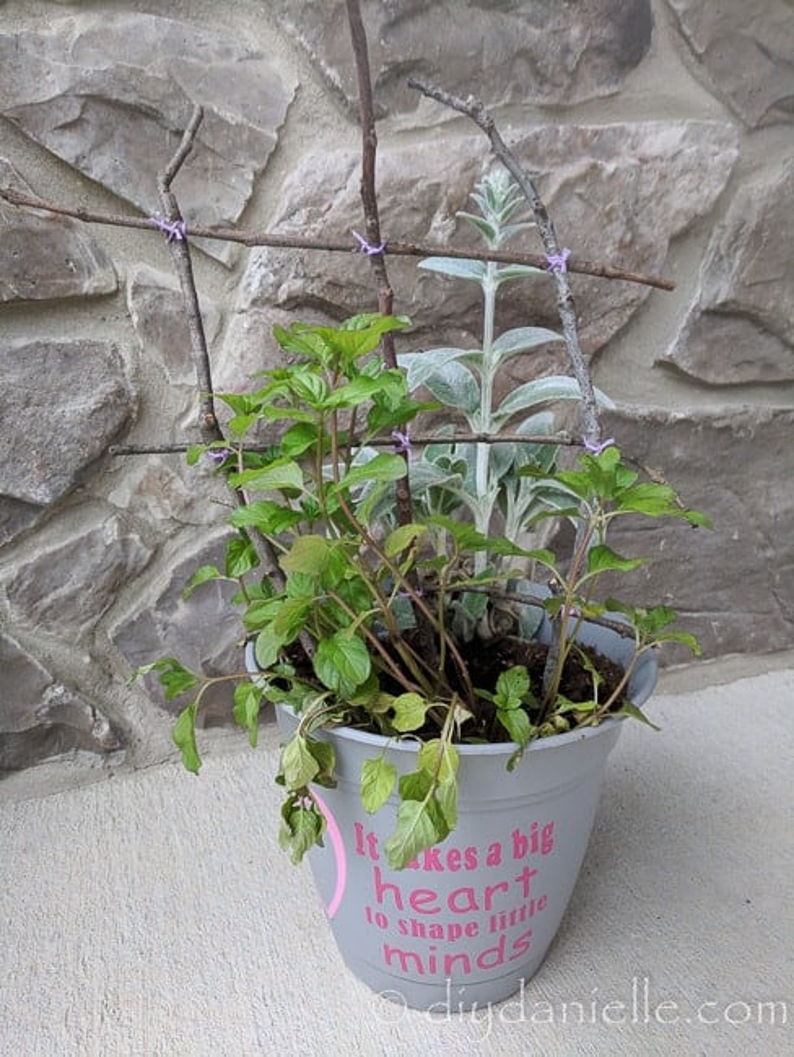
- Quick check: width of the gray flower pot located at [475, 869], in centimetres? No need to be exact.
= 28
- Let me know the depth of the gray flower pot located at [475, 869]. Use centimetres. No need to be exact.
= 84
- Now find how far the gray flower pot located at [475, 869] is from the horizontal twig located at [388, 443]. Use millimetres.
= 281
